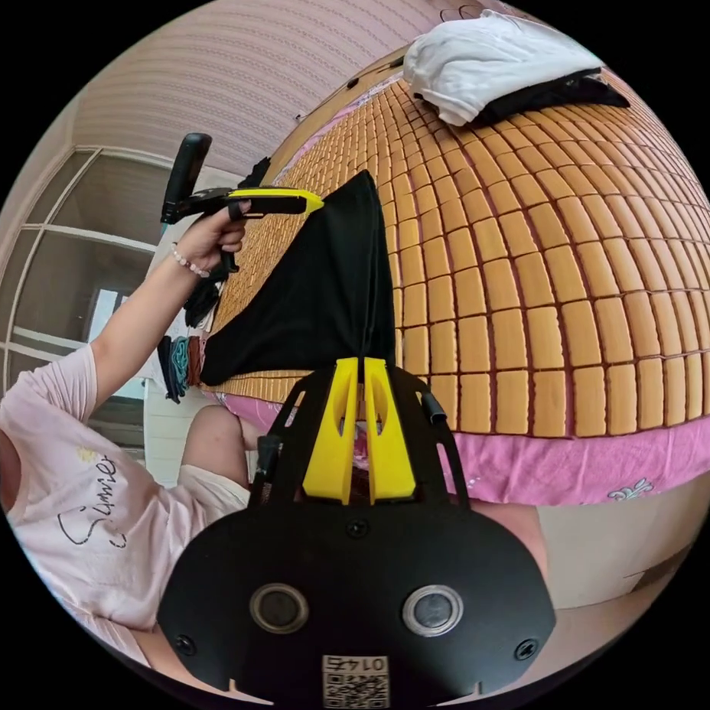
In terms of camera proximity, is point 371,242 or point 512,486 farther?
point 371,242

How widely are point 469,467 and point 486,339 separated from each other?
0.08m

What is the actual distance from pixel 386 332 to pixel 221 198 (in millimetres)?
255

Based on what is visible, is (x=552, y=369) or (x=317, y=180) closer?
(x=552, y=369)

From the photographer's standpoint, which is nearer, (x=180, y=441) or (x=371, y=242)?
(x=371, y=242)

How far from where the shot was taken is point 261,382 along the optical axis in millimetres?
339

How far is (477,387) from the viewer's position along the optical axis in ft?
0.38

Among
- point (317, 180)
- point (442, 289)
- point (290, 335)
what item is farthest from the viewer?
point (317, 180)

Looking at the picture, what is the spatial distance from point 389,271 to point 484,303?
8.5 centimetres

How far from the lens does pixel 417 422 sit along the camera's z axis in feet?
0.26

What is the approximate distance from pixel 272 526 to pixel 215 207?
1.034 feet

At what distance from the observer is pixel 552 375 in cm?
8.4

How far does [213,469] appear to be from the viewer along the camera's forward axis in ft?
1.32

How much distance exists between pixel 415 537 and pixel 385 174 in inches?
12.32

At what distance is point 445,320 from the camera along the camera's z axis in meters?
0.14

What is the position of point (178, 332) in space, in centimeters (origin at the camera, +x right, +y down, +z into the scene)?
(-111.6, -14.9, 109.5)

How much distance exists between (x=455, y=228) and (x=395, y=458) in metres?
0.16

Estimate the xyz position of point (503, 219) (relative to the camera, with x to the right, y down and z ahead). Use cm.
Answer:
(10.2, -9.5, 11.1)

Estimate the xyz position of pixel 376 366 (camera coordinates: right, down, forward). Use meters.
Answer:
(0.011, 0.006, 0.113)

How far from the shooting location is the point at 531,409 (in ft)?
0.29

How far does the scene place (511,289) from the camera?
107 millimetres

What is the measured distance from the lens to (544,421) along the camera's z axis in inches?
3.25

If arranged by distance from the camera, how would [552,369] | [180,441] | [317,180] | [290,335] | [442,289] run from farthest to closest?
[180,441]
[317,180]
[290,335]
[442,289]
[552,369]
